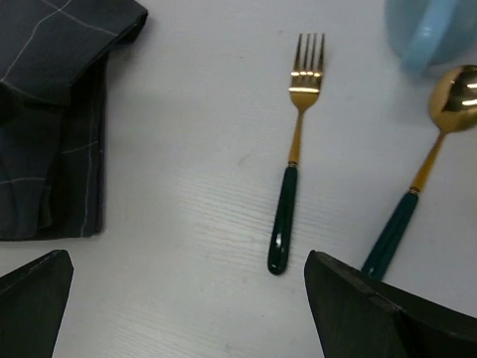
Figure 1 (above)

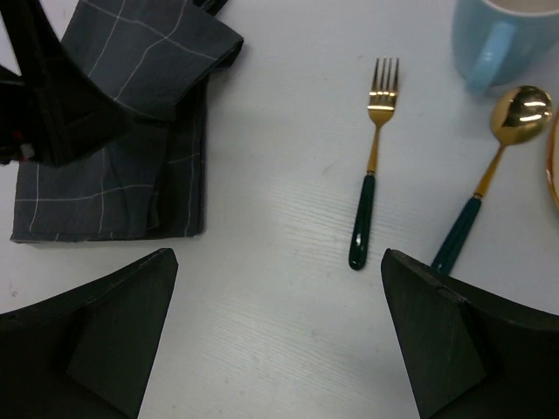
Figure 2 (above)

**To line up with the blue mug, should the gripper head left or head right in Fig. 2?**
Right.

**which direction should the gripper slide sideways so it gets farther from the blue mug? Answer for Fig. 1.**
Left.

